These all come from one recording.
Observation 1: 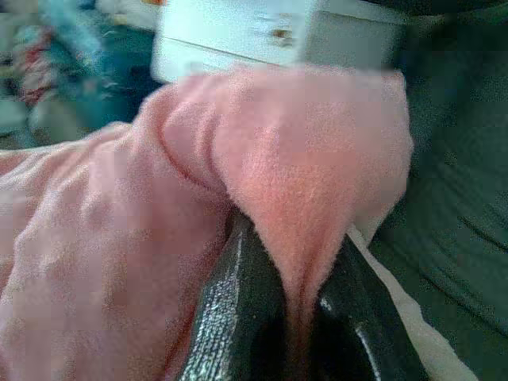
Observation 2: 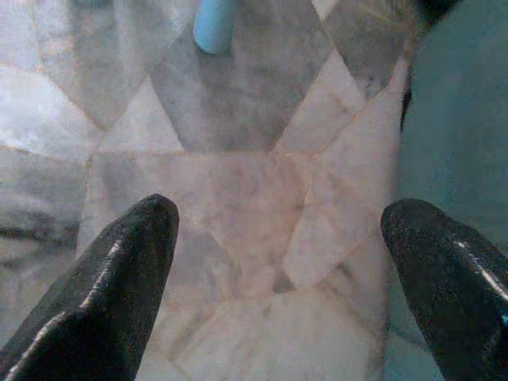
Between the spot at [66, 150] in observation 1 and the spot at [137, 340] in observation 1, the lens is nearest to the spot at [137, 340] in observation 1.
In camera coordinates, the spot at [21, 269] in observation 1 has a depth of 9.5 centimetres.
